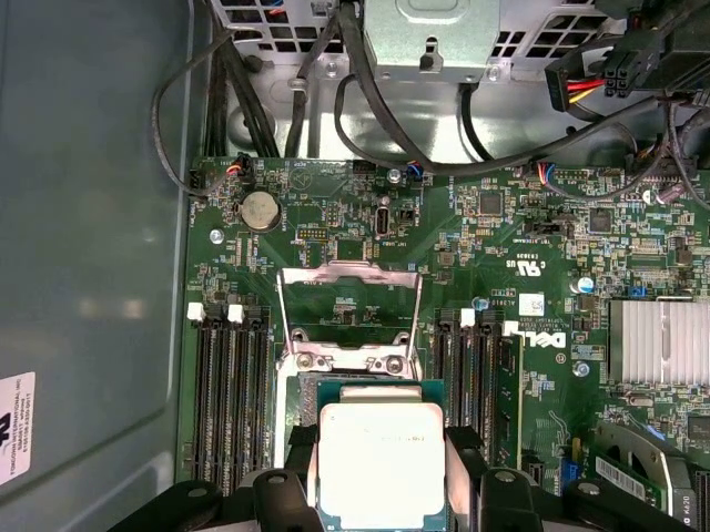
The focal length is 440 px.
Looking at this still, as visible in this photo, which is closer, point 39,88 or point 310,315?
point 39,88

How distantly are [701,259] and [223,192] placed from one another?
25.7cm

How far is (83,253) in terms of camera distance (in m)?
0.153

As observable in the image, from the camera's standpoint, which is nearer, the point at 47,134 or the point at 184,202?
the point at 47,134

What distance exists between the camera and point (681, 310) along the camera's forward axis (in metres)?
0.219

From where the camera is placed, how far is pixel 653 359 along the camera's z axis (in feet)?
0.716

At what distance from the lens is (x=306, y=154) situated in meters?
0.252

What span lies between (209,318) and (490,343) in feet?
0.474

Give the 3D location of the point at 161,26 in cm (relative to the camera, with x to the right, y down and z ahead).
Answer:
(-9.1, -11.5, 20.3)

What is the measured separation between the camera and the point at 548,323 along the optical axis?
9.03 inches

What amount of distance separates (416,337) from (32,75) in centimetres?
18.7

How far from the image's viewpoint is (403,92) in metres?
0.252

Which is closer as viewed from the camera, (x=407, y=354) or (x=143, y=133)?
(x=143, y=133)

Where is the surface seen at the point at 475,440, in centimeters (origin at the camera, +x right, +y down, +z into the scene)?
(3.7, 5.2, 13.5)

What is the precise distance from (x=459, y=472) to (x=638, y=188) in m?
0.192

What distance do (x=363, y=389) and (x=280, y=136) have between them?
0.543 ft

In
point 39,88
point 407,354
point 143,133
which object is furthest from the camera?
point 407,354

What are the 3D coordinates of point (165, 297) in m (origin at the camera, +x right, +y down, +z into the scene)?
(-0.095, 0.013, 0.220)

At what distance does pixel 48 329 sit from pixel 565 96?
0.227 m

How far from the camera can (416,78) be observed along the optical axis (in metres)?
0.165

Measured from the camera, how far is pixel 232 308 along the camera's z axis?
0.216 m

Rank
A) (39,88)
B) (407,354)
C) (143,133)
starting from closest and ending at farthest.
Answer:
(39,88) < (143,133) < (407,354)

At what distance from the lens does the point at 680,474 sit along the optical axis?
159 millimetres
